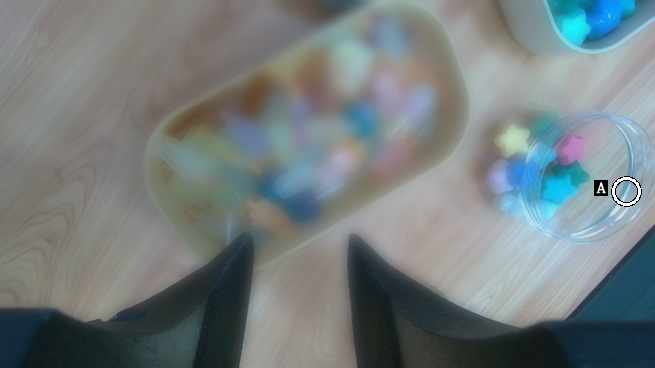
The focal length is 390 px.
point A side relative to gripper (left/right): right
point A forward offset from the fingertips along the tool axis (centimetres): 10.7
